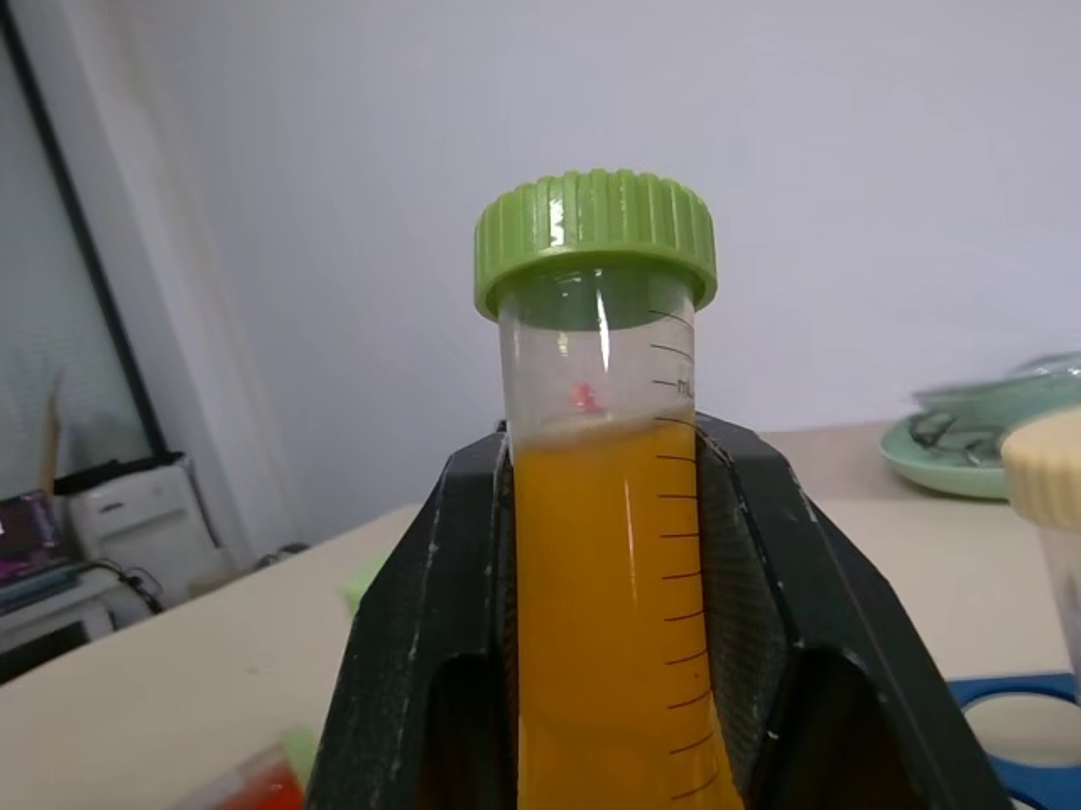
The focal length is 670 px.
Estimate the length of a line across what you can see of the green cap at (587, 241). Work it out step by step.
Real span ≈ 3.0 cm
Endpoints: (476, 247), (712, 235)
Span in the image = √((712 − 476)² + (247 − 235)²) = 236 px
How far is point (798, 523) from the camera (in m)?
0.07
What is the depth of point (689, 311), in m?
0.09
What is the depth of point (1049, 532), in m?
0.12
